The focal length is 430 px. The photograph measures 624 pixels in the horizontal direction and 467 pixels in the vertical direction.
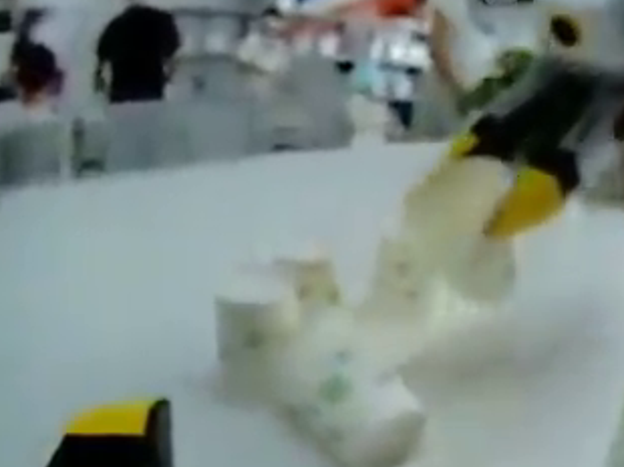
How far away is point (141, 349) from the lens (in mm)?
348

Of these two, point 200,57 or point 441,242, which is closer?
point 441,242

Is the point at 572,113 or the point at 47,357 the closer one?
the point at 572,113

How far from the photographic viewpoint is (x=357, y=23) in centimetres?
511.1

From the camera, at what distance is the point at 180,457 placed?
0.239 metres

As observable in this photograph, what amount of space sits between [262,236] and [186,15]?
464.2 cm

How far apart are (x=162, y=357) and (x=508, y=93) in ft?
1.148

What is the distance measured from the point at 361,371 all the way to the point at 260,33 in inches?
198.29

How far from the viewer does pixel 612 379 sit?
0.899 feet

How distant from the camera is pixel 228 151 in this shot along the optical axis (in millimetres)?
1152

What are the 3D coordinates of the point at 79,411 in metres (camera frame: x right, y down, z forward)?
(-0.180, 0.130, 0.268)

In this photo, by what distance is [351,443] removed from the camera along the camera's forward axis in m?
0.222

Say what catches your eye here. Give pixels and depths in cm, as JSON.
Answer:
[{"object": "white table", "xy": [115, 250], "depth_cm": 54.7}, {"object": "held cup", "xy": [453, 208], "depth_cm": 25.6}]

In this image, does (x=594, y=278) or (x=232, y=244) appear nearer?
(x=594, y=278)

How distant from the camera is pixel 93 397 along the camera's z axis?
0.932 feet

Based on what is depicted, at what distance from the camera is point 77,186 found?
87.8cm

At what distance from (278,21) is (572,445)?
17.391 ft

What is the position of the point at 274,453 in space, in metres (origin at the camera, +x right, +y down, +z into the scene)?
(-0.029, 0.137, 0.246)
